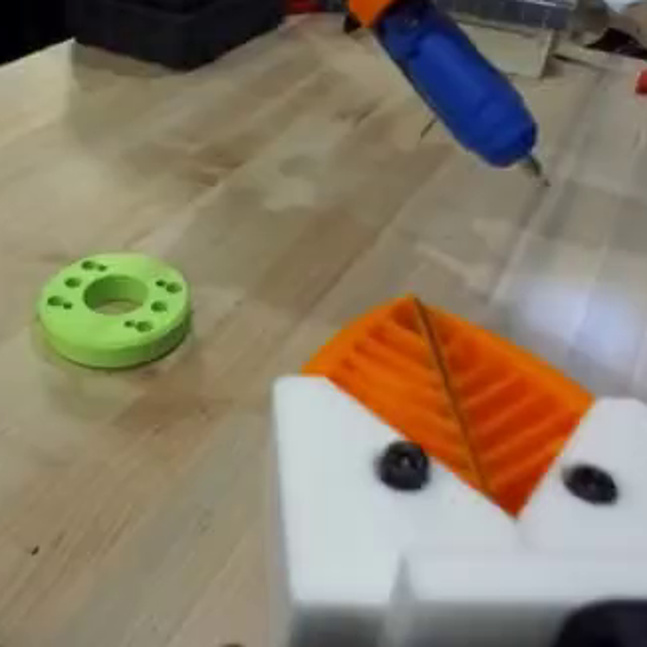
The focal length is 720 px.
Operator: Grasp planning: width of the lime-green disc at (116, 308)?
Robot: 8.8cm
